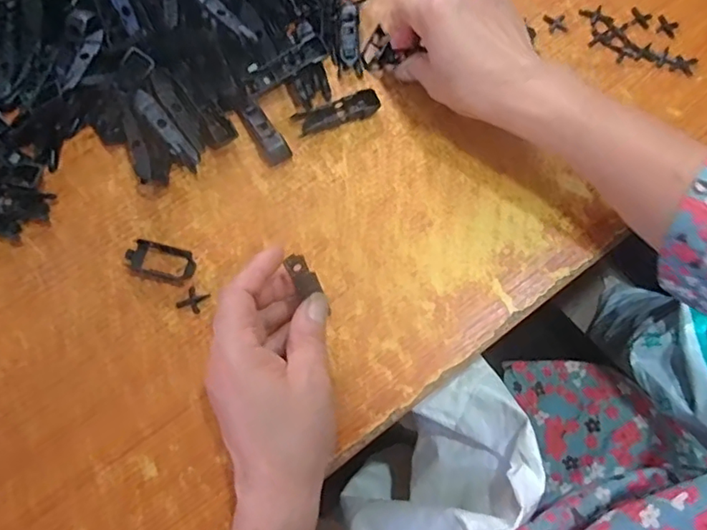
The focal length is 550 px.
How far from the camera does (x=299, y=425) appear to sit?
0.994ft

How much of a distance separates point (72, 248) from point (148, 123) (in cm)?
10.8

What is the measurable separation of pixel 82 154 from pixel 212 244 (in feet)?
0.437

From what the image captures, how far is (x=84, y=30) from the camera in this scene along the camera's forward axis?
17.07 inches

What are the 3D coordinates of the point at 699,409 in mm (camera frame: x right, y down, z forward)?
(382, 159, 592)

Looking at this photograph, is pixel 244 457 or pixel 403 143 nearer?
pixel 244 457

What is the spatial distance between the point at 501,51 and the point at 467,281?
155 mm

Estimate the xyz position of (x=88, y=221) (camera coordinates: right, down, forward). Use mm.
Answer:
(-196, -32, 424)

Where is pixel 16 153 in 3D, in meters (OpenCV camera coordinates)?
(-0.255, -0.085, 0.434)

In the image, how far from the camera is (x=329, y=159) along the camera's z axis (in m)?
0.428

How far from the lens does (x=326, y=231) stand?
40.9 centimetres

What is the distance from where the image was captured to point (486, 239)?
1.307 feet

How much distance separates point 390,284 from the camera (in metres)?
0.393

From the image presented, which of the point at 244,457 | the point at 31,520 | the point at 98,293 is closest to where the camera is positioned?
the point at 244,457

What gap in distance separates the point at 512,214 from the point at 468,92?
9.8 cm

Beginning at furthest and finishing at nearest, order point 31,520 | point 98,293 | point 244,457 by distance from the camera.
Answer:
point 98,293
point 31,520
point 244,457

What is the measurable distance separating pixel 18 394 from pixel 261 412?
0.643 ft

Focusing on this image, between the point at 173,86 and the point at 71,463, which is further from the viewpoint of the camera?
the point at 173,86

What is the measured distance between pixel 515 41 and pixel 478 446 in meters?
0.305

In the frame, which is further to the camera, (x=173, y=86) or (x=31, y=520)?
(x=173, y=86)

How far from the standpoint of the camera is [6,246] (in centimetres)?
42.2

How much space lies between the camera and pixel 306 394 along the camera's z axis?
1.015 feet

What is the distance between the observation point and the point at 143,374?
38.6cm
